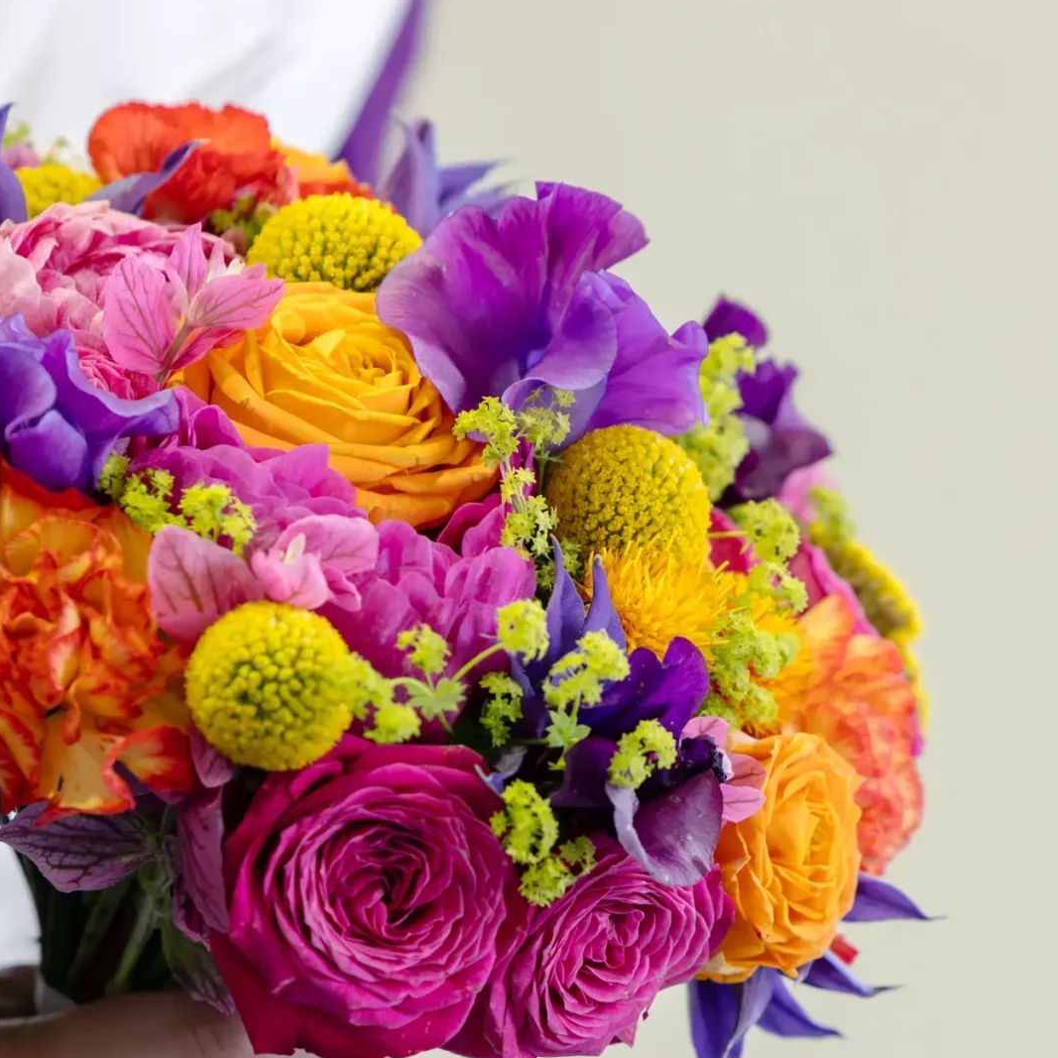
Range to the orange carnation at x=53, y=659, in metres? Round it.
approx. 0.40 metres
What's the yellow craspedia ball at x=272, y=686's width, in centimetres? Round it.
approx. 3 centimetres
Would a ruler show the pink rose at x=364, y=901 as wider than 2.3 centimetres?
yes
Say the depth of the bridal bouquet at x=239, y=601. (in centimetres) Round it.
approx. 40 centimetres
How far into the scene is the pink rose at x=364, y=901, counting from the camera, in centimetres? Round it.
approx. 39 centimetres
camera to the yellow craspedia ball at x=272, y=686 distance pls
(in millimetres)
approx. 388 millimetres
